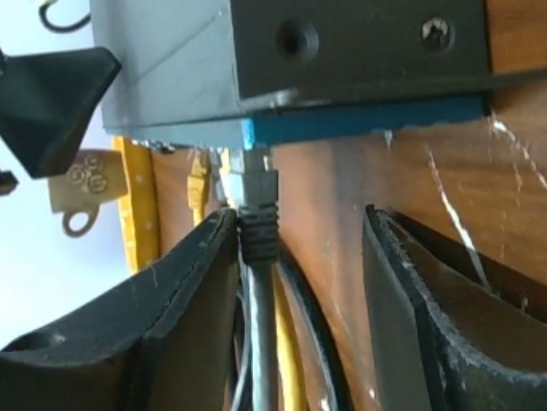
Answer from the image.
For this image, is the camera closer to the plug at (250, 178) or not, when compared with the surface at (242, 141)? Answer yes or no.

no

does the surface at (416, 355) exceed 150mm in distance from the camera
Answer yes or no.

no

Verify: the surface at (23, 183) has smaller depth from the camera than the surface at (443, 117). Answer yes or no.

no

Estimate the real-world distance between the surface at (242, 141) and the plug at (250, 178).

roughly 46mm

Is the separation between the surface at (271, 101) and the camera under 190mm? Answer yes or no.

yes

